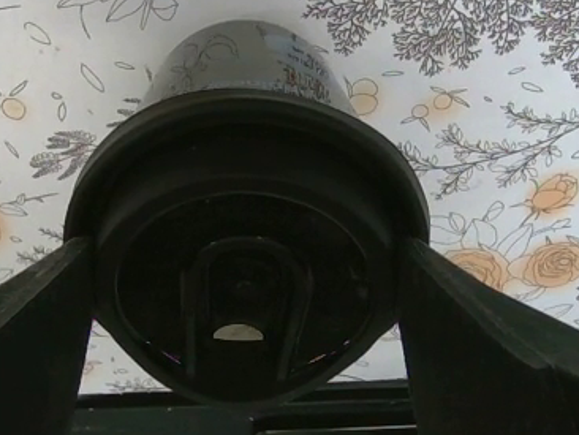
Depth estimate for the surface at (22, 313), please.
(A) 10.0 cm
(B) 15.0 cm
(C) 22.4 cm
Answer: (A) 10.0 cm
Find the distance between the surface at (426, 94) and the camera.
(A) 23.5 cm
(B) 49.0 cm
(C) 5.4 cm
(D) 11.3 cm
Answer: (A) 23.5 cm
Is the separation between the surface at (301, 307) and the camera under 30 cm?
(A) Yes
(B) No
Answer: (A) Yes
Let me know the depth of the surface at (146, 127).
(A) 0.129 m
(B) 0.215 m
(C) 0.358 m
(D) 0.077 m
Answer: (A) 0.129 m
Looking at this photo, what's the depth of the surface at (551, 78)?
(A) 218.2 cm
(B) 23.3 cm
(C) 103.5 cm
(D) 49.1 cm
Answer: (B) 23.3 cm
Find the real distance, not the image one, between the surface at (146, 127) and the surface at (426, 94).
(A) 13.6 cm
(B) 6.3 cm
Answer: (A) 13.6 cm
